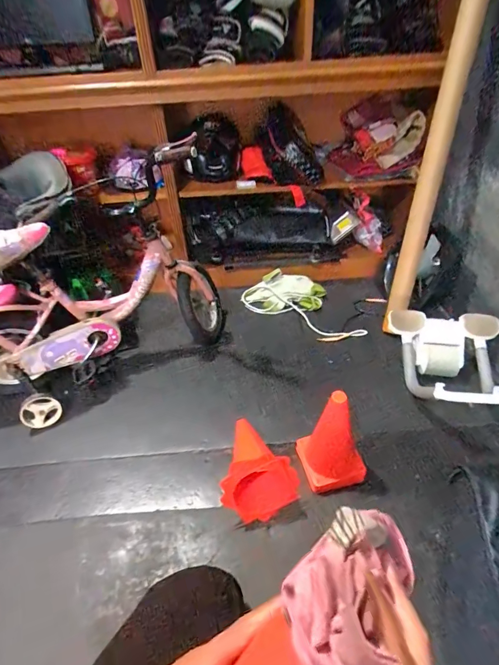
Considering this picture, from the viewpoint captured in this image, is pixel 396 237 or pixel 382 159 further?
pixel 396 237

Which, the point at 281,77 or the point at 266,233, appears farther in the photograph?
the point at 266,233

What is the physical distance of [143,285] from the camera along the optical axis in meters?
1.172

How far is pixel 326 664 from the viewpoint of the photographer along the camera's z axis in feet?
0.748

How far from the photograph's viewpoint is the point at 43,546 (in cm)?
85.7

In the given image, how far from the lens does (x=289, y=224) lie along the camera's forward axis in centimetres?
158.6

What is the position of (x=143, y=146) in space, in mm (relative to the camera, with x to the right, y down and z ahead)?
(-388, -682, 1379)

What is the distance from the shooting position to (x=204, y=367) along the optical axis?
122.9 cm

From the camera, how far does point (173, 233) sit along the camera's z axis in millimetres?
1617

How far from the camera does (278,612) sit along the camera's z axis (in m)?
0.321

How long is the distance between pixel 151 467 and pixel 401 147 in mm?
1444

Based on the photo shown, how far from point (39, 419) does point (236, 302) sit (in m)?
0.933

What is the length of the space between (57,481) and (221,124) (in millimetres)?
1334

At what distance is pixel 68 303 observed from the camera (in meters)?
1.086

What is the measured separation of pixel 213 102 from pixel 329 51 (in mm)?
441

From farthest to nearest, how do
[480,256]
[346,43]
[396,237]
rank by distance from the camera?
[396,237]
[346,43]
[480,256]

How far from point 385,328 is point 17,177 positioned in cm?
123.3

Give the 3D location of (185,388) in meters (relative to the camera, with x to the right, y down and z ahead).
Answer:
(-0.200, 0.176, 1.185)

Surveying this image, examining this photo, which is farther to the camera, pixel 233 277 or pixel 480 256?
pixel 233 277

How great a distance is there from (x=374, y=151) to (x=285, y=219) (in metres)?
0.415

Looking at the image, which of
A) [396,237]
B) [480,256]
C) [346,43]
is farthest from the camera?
[396,237]

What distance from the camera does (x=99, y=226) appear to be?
120.7 centimetres

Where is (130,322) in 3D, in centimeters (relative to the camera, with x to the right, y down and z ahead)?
(-41.0, -3.5, 129.4)
